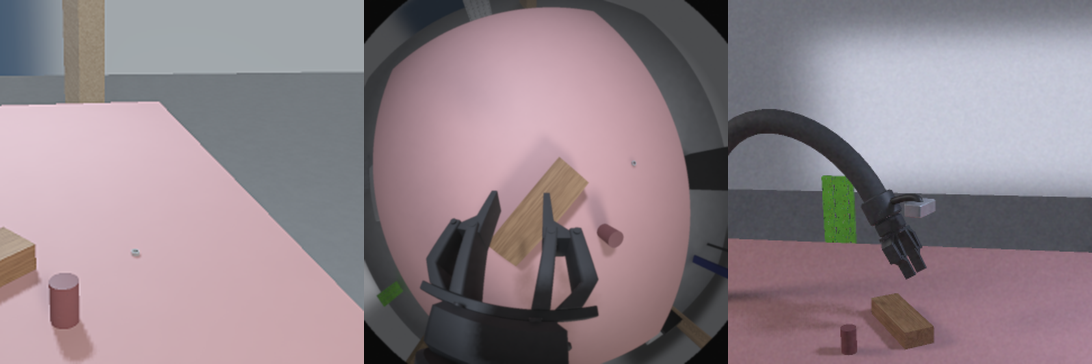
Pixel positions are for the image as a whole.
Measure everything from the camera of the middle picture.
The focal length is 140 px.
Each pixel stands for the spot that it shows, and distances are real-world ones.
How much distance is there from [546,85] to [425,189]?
1.053 feet

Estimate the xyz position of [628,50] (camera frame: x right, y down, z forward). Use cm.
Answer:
(26.3, -41.8, 25.4)

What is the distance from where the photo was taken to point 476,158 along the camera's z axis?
22.5cm

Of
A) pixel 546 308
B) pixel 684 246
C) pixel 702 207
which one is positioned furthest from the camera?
pixel 702 207

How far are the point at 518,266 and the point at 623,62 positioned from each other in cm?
55.3

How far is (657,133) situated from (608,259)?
0.30 m

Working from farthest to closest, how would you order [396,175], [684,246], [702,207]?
[702,207], [684,246], [396,175]

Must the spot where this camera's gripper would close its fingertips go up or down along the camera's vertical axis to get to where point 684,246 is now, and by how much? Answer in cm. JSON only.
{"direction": "down", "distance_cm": 18.5}

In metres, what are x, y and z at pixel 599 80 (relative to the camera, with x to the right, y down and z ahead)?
(0.117, -0.225, 0.242)

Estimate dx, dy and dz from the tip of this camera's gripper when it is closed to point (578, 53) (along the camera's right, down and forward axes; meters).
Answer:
(0.101, -0.336, 0.122)

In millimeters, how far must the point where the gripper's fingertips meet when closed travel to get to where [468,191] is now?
154

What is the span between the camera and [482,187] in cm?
22.5

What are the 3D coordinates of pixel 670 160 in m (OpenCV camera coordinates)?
(0.308, -0.052, 0.253)

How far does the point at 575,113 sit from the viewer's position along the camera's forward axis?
0.779 ft

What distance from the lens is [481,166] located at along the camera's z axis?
225 mm

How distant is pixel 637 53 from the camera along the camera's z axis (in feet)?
3.92

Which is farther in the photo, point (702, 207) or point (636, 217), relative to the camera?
point (702, 207)

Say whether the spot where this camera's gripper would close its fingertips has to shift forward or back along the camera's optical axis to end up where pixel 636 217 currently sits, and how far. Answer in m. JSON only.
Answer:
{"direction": "forward", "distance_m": 0.124}

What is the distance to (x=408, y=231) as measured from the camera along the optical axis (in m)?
0.21

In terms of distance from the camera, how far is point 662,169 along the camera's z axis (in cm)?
25.0

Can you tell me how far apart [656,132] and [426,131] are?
523mm

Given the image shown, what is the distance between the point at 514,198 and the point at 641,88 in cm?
40.2

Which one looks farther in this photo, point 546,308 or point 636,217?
point 636,217

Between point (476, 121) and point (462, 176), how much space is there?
0.10 metres

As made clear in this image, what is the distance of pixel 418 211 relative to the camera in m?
0.21

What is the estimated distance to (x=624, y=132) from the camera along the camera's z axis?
24.4 cm
